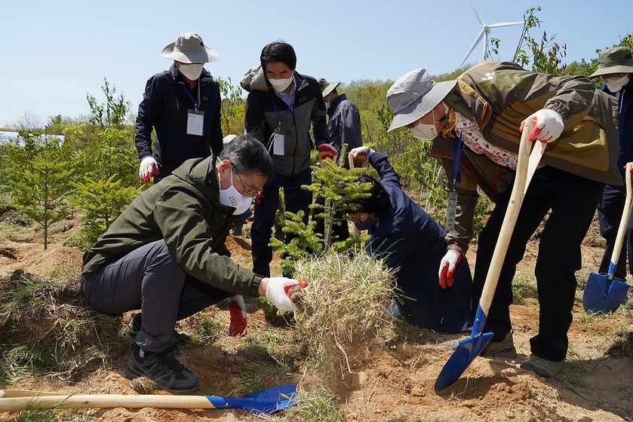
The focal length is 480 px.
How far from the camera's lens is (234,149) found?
2542mm

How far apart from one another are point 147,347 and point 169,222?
0.70 metres

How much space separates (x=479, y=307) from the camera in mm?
2483

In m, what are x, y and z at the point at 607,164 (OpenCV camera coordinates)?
(1.45, -0.23, 2.45)

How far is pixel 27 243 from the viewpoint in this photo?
6115mm

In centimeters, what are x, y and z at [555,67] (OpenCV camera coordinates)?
(267, -161, 546)

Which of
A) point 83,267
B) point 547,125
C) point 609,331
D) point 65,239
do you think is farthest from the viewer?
point 65,239

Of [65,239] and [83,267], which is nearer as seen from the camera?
[83,267]

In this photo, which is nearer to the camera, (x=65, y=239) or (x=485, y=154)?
(x=485, y=154)

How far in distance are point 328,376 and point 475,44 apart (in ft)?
30.8

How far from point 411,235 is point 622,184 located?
1191 millimetres

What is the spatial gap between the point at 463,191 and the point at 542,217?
1.55 feet

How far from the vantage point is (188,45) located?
12.3ft

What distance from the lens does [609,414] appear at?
8.27 ft

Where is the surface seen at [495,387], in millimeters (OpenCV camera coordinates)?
(898, 889, 2479)

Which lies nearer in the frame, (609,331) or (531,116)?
(531,116)

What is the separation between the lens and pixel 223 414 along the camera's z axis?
2402 mm

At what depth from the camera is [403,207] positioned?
3182mm

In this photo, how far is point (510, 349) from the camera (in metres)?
3.06

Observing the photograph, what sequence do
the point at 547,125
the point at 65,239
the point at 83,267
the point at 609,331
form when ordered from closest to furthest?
the point at 547,125 < the point at 83,267 < the point at 609,331 < the point at 65,239

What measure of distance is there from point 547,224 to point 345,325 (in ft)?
4.58

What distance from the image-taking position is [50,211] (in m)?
5.96

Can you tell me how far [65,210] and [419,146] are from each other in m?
4.90
